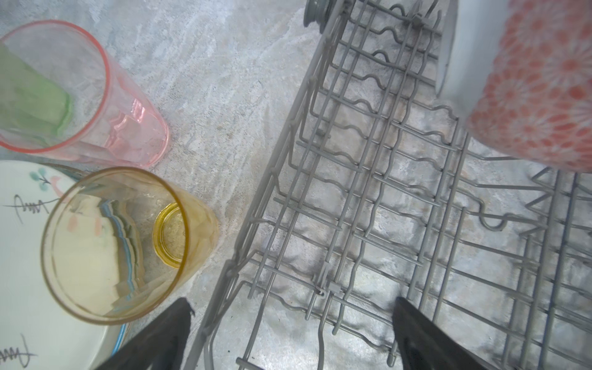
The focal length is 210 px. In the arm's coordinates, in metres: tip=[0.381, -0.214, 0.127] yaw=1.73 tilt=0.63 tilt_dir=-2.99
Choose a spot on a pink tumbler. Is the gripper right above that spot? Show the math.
Pink tumbler: at (74, 92)
Going straight down, the gripper lands at: (288, 265)
Gap right in the image ≈ -0.230 m
Gap up in the image ≈ 0.170 m
Image right, in the arm's axes = (cos(yaw), sin(yaw)) = (cos(1.73), sin(1.73)) = (-0.159, 0.987)
Image up, in the arm's axes = (-sin(yaw), cos(yaw)) = (-0.987, -0.159)
Move = gap right × image right + gap up × image up = -0.230 × (-0.159, 0.987) + 0.170 × (-0.987, -0.159) = (-0.131, -0.254) m
Goal = tip + move = (0.381, -0.214) + (-0.131, -0.254) = (0.250, -0.468) m
Distance to move = √((-0.131)² + (-0.254)²) = 0.286 m
Lined up (within 0.02 m)? 0.286 ≥ 0.02, so no
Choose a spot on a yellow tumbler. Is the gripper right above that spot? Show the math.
Yellow tumbler: at (118, 244)
Going straight down, the gripper lands at: (288, 265)
Gap right in the image ≈ -0.137 m
Gap up in the image ≈ 0.022 m
Image right, in the arm's axes = (cos(yaw), sin(yaw)) = (cos(1.73), sin(1.73)) = (-0.159, 0.987)
Image up, in the arm's axes = (-sin(yaw), cos(yaw)) = (-0.987, -0.159)
Move = gap right × image right + gap up × image up = -0.137 × (-0.159, 0.987) + 0.022 × (-0.987, -0.159) = (0.000, -0.139) m
Goal = tip + move = (0.381, -0.214) + (0.000, -0.139) = (0.381, -0.353) m
Distance to move = √(0.000² + (-0.139)²) = 0.139 m
Lined up (within 0.02 m)? 0.139 ≥ 0.02, so no
